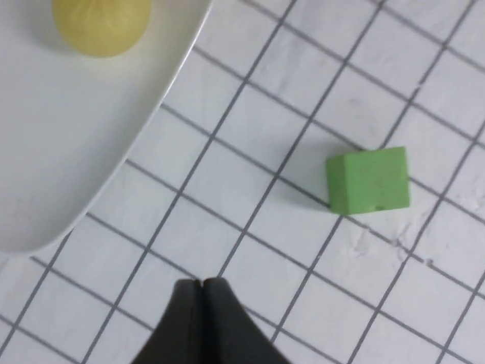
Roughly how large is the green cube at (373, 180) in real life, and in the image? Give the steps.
Real span: about 4.6 cm
Opposite edges: (328, 186), (408, 176)
Span in the image = sqrt((408 - 328)^2 + (186 - 176)^2) = 81 px
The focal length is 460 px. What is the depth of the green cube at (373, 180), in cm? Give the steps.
Distance from the camera = focal length * real span / span in the image = 460 * 4.6 / 81 = 26.1 cm
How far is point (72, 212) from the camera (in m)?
0.29
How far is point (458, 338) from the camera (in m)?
0.29
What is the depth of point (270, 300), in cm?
30.0
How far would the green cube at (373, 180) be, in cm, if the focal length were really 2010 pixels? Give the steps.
Distance from the camera = focal length * real span / span in the image = 2010 * 4.6 / 81 = 114.1 cm
